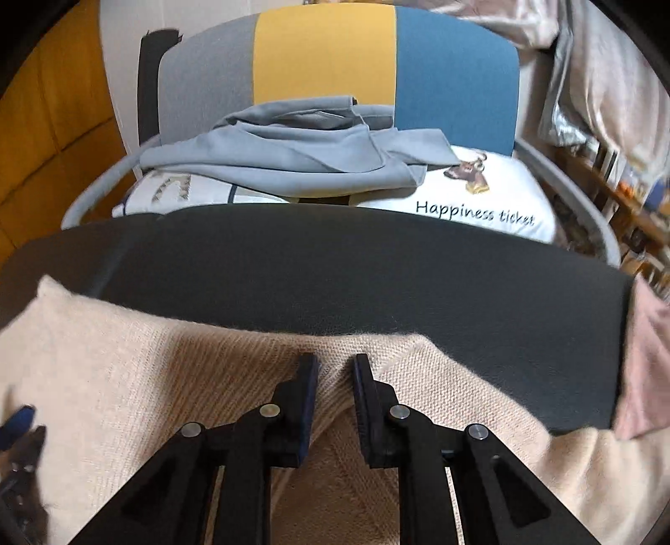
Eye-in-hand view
the spot at (549, 335) depth - 0.141 m
measured depth of the spot at (458, 351) - 0.138 m
estimated depth of the spot at (163, 112) - 0.540 m
the spot at (348, 405) depth estimate - 0.107 m
deeper object, the spot at (161, 364) vs the spot at (511, 355) - the spot at (511, 355)
measured depth of the spot at (522, 450) - 0.087 m
